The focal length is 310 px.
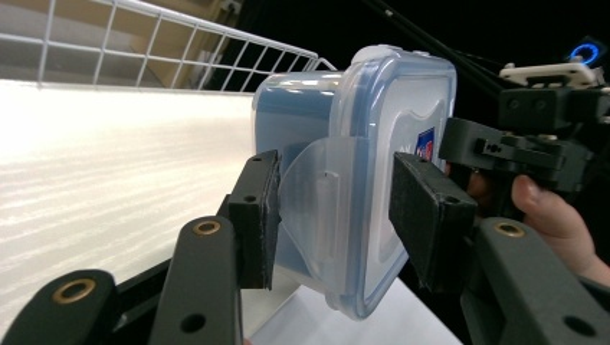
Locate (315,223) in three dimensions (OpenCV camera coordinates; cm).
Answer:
(0.5, 2.0, 12.1)

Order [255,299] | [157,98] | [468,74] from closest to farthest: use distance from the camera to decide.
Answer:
[157,98] → [255,299] → [468,74]

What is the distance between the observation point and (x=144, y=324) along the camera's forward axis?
6.1 cm

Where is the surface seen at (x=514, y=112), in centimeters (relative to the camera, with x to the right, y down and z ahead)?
(15.6, -4.4, 22.9)

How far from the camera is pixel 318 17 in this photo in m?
1.311

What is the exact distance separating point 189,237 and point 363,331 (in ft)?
1.388

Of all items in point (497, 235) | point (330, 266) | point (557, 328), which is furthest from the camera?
point (330, 266)

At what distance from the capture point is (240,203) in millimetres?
76

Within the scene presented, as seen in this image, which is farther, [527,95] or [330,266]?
[527,95]

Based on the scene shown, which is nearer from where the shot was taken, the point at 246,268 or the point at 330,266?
the point at 246,268

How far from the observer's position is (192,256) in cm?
6.3

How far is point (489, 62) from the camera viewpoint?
1.084m

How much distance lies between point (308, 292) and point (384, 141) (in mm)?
351

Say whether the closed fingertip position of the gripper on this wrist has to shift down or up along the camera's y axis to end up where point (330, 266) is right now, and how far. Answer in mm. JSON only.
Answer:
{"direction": "down", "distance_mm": 30}

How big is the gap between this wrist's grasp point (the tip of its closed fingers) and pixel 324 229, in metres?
0.016

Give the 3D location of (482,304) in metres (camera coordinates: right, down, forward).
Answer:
(0.039, 0.029, 0.067)

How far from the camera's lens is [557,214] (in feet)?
0.642

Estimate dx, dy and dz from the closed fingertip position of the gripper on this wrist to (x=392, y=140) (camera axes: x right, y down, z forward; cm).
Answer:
(2.5, -1.9, 1.2)

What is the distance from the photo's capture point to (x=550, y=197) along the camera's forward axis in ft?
0.610

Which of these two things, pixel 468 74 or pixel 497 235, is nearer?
pixel 497 235

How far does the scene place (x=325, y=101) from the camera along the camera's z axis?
116 millimetres

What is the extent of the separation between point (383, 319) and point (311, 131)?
42.9cm

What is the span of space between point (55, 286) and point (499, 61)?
51.62 inches

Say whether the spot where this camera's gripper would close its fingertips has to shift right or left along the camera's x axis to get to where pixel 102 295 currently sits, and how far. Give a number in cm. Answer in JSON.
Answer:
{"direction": "left", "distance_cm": 4.6}

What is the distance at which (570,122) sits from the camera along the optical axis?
208mm

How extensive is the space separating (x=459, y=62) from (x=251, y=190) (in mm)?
1209
